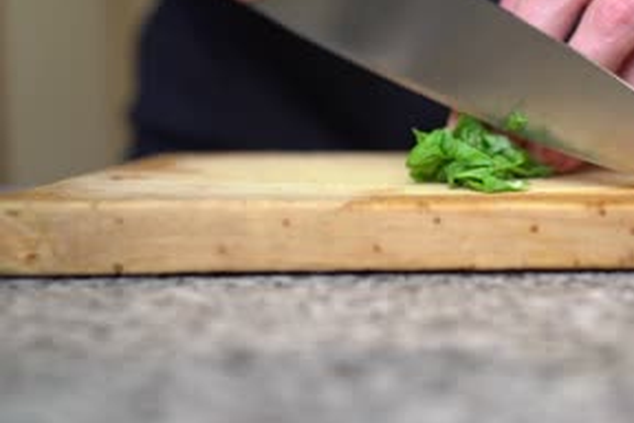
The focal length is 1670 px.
Which object has the greater depth, the surface at column 580, row 250 or the surface at column 230, row 14?
A: the surface at column 580, row 250
B: the surface at column 230, row 14
=> B: the surface at column 230, row 14
Say how far the knife located at column 483, row 58 is from the surface at column 580, row 250.
A: 65 millimetres
B: 37 millimetres
C: 198 millimetres
D: 113 millimetres
=> D: 113 millimetres
what's the real distance the herb pile located at column 474, row 157 to the surface at column 73, row 208
A: 144 millimetres
B: 283 millimetres
=> A: 144 millimetres
If I'm looking through this camera, how far away is the knife located at column 483, row 58?
A: 646 millimetres
B: 299 millimetres
=> A: 646 millimetres
what is distance between the surface at column 522, row 78 and the surface at column 230, row 14
A: 427 millimetres
B: 226 millimetres
C: 1521 millimetres
D: 806 millimetres
=> B: 226 millimetres
